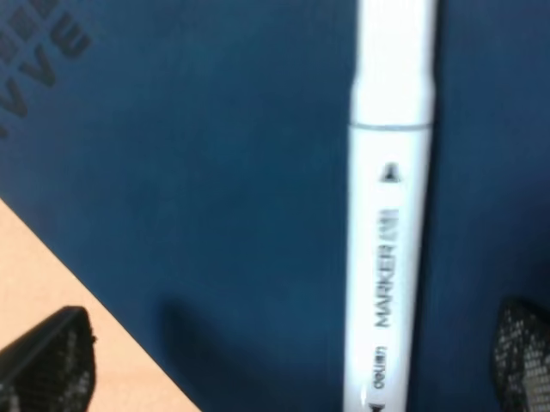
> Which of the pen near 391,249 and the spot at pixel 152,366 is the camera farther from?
the spot at pixel 152,366
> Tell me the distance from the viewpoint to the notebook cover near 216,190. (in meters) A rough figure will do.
0.14 meters
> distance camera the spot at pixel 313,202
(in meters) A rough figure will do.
0.13 meters
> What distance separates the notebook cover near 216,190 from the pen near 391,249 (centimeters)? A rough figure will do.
5 centimeters
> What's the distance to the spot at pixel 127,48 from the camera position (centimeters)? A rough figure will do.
13 centimeters
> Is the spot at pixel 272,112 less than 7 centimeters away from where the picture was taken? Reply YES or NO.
NO
